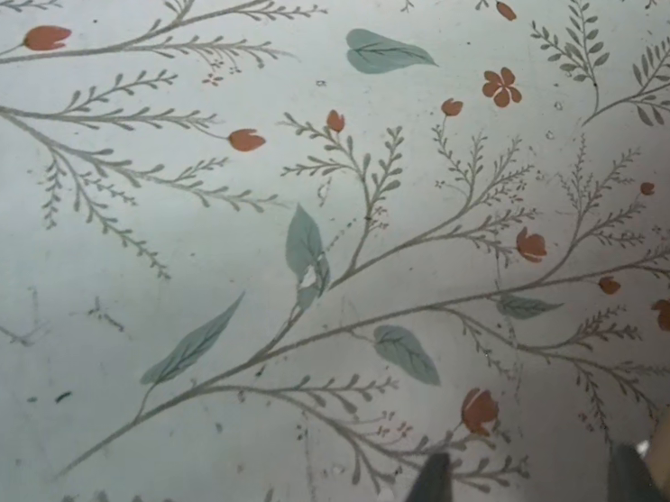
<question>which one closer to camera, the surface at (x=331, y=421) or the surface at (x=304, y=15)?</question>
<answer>The surface at (x=331, y=421), I think.</answer>
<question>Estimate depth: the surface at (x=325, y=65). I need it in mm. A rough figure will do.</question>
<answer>It's about 216 mm away.</answer>
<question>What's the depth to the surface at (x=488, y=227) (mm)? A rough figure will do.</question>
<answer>It's 203 mm away.</answer>
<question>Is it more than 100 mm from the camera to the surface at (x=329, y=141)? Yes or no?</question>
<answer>Yes.</answer>
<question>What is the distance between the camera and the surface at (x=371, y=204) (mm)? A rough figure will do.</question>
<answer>Maybe 201 mm.</answer>
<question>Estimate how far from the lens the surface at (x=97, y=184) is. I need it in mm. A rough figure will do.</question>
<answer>It's roughly 195 mm from the lens.</answer>
